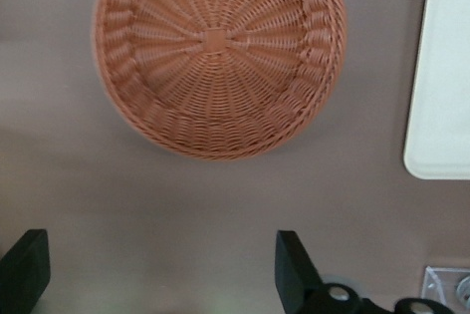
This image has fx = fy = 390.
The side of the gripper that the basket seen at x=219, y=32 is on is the right.
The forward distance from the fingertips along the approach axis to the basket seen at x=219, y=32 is 13.5 inches.
